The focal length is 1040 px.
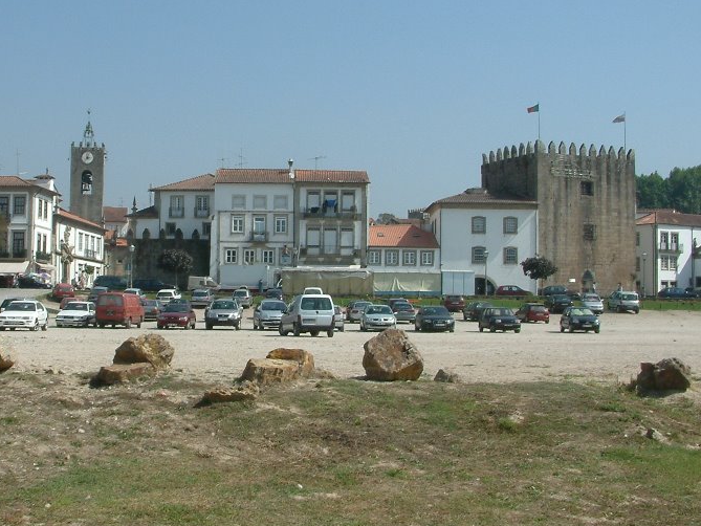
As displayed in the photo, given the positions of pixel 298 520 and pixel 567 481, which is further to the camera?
pixel 567 481

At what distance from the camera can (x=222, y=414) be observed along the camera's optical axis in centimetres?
1684

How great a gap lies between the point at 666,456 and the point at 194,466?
22.6 ft

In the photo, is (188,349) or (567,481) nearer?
(567,481)

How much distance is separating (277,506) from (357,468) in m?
2.57

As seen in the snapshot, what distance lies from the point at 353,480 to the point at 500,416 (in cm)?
442

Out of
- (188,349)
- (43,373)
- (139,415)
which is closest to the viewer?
(139,415)

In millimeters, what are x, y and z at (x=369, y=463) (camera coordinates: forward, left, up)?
(14611, -261, -2825)

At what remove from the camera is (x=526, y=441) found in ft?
53.0

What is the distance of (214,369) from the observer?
24192 millimetres

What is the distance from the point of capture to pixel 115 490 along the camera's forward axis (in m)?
12.5

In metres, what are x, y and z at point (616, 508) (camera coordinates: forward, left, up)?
(12.24, -3.08, -2.85)

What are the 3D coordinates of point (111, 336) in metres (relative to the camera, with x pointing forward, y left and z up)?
(41.62, 9.72, -3.01)

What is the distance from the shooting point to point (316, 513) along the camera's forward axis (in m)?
11.6

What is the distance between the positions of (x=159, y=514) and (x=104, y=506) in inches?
32.7

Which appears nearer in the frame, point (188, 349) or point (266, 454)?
point (266, 454)

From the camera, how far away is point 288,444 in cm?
1547

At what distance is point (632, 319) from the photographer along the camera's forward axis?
6968 cm

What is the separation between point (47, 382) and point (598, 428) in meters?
9.98

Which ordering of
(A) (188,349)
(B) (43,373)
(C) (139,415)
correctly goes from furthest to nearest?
(A) (188,349), (B) (43,373), (C) (139,415)

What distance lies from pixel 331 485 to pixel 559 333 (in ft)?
128

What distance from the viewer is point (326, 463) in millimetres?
14547

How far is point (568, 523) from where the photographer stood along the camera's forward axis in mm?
11391
